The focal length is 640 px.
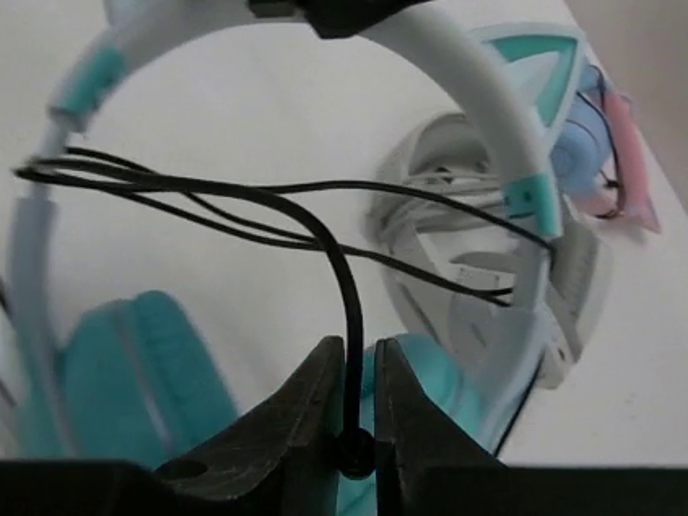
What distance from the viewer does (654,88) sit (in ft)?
2.409

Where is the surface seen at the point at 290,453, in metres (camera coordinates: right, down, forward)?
(-0.007, 0.025, 0.081)

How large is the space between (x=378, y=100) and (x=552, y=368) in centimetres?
25.9

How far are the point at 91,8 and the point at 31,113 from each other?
88 mm

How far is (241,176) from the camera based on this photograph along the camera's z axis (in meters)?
0.442

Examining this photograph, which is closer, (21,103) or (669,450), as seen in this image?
(21,103)

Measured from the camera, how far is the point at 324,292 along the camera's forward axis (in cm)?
44.9

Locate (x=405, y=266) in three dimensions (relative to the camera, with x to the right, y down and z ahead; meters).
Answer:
(0.045, 0.006, 0.456)

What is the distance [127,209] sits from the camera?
1.289 ft

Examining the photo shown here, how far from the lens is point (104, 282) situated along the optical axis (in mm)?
372

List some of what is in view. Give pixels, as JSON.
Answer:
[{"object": "black cable", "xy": [256, 194]}]

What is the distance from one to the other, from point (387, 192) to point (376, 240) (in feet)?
0.144

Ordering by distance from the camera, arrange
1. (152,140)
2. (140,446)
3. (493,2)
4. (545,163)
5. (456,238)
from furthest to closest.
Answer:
(493,2)
(456,238)
(152,140)
(545,163)
(140,446)

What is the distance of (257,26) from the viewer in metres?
0.489

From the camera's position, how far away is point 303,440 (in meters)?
0.086

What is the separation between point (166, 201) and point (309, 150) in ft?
0.395

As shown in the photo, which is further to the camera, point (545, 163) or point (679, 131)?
point (679, 131)

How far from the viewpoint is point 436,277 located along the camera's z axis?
43.8cm
